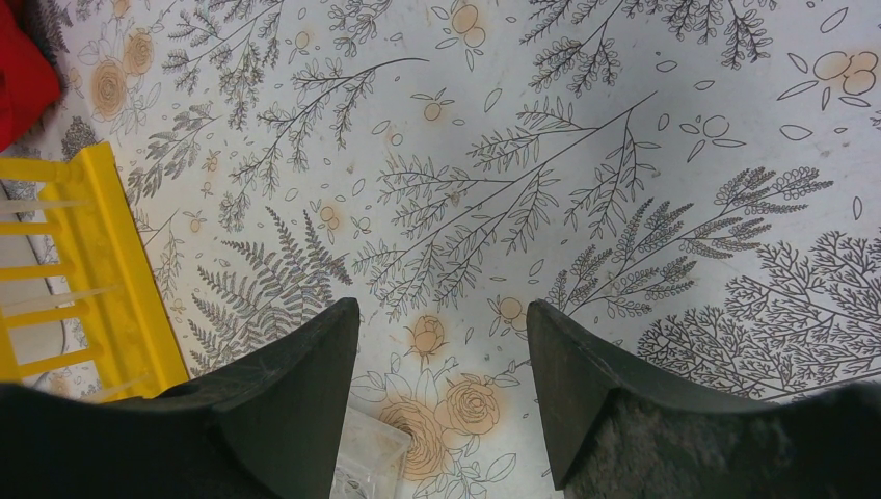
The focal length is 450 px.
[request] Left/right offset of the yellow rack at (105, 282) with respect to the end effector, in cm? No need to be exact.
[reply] 23 to the left
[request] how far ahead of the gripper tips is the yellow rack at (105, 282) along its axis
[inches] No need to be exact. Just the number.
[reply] 4
